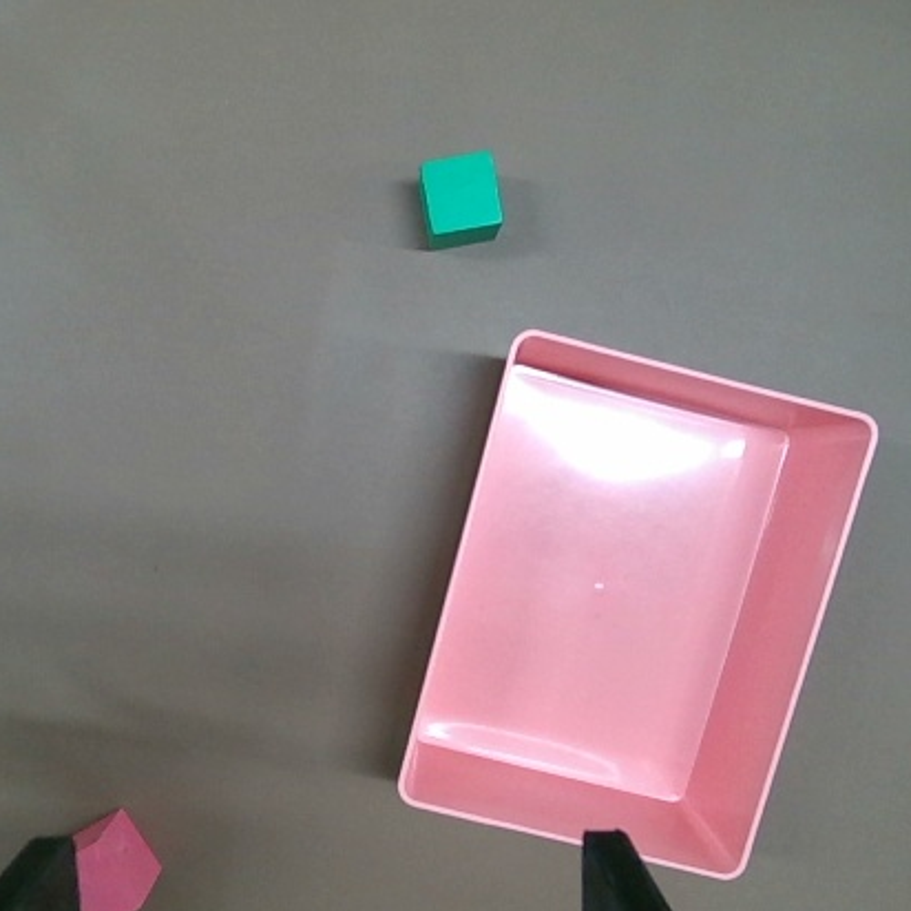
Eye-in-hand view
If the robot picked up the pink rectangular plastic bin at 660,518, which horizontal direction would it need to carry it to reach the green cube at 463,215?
Left
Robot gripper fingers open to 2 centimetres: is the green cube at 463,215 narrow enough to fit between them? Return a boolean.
False
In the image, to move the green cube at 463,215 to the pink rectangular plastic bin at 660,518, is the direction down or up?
Down
